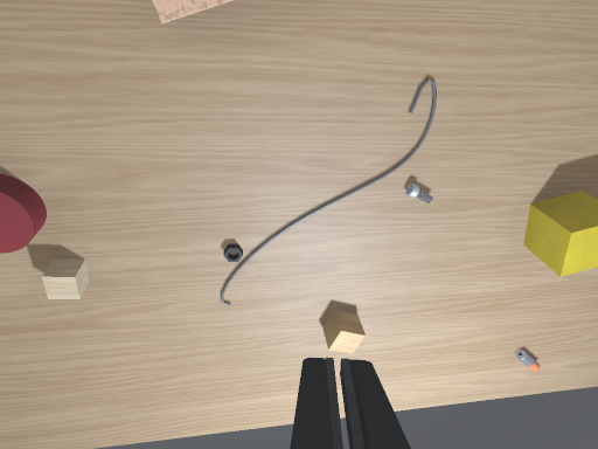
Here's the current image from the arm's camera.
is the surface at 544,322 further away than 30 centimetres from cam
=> Yes.
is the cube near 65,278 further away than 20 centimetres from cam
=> Yes.
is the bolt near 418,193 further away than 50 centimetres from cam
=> No.
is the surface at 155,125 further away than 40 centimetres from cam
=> No.
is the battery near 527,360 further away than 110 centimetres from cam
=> No.
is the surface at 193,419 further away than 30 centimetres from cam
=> Yes.
